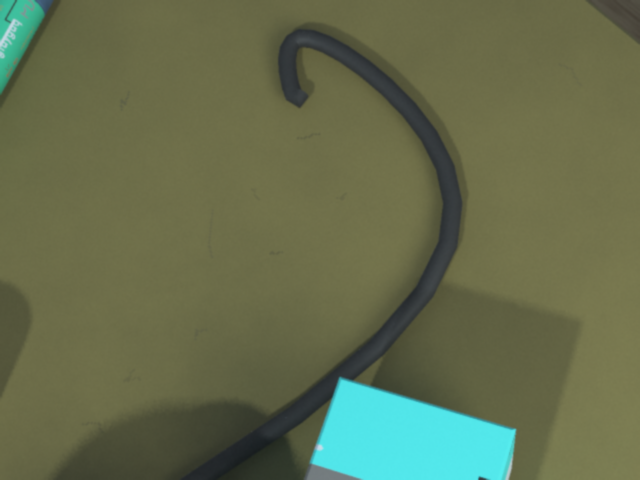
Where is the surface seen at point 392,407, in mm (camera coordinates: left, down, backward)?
(-19, 44, -361)

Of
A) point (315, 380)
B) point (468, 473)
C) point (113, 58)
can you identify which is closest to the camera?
point (468, 473)

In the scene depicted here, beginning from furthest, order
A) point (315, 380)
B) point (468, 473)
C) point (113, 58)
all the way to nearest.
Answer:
point (113, 58) > point (315, 380) > point (468, 473)

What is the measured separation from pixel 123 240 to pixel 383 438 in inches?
4.89

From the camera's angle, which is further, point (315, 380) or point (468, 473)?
point (315, 380)

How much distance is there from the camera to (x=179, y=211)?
1.446ft

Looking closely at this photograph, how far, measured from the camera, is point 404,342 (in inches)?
16.34

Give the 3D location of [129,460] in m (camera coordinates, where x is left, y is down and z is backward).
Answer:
(0.057, 0.065, -0.408)

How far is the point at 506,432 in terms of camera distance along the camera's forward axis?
355 millimetres

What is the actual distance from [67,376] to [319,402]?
79 mm

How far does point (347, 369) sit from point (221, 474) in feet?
0.157

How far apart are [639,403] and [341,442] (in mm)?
97

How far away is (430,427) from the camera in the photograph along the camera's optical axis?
1.173 ft

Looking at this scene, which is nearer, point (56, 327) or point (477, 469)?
point (477, 469)

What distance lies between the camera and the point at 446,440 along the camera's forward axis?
356 mm

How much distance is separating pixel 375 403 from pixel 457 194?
9.2 centimetres

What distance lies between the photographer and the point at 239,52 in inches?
18.26

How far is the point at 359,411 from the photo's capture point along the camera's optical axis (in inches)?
14.22

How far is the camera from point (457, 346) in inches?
16.26

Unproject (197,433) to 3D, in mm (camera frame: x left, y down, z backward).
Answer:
(36, 58, -409)

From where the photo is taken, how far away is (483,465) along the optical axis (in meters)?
0.352

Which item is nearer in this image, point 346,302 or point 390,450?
point 390,450

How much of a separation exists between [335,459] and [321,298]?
0.078 meters
